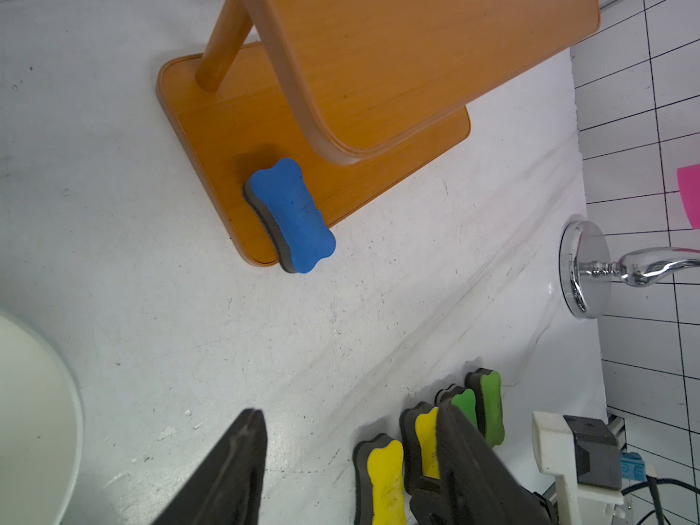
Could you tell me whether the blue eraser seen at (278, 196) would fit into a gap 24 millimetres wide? No.
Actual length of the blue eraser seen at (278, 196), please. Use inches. Roughly 2.6 inches.
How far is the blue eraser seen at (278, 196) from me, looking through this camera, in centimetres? Roughly 21.4 centimetres.
